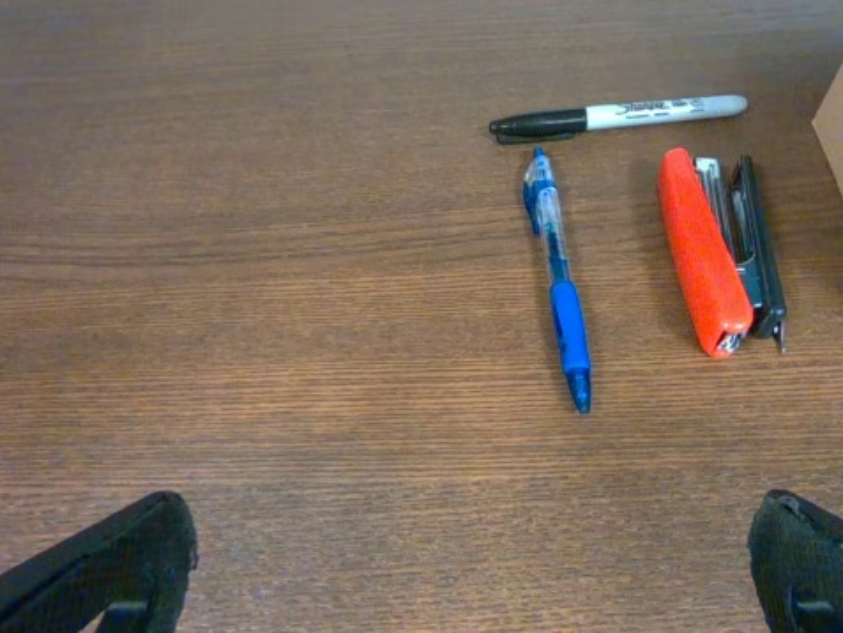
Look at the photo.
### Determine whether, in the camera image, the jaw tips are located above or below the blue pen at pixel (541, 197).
Below

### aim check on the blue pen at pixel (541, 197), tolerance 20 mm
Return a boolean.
False

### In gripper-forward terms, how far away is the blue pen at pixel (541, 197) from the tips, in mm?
198 mm

